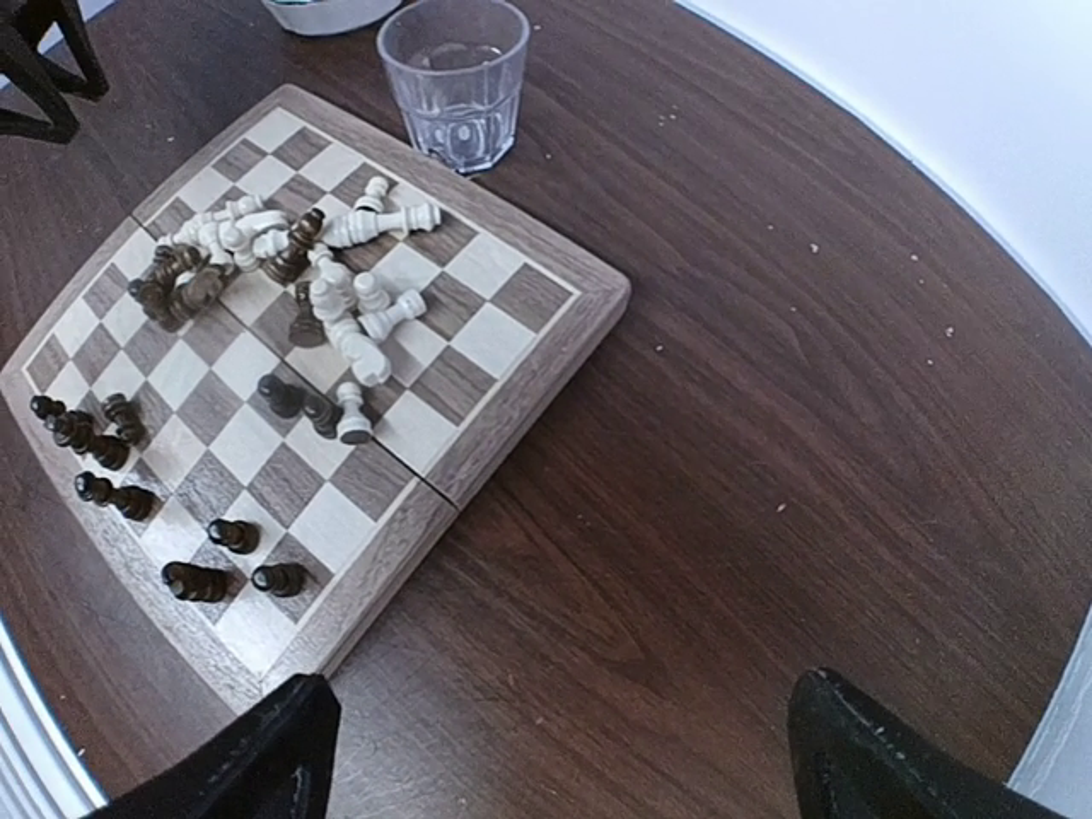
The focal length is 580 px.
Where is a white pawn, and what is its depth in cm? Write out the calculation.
Pixel: (406, 307)
Edges: (367, 330), (423, 299)
Apparent size = √((423 - 367)² + (330 - 299)²) = 64 px
Real size ≈ 3.0 cm
Depth = focal length × real size / apparent size = 580 × 3.0 / 64 = 27.2 cm
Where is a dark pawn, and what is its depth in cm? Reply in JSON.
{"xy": [282, 580], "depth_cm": 21.5}
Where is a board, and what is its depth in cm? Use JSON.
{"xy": [521, 302], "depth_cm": 28.4}
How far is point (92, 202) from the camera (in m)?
0.326
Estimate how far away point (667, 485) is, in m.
0.283
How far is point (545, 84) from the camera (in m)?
0.376
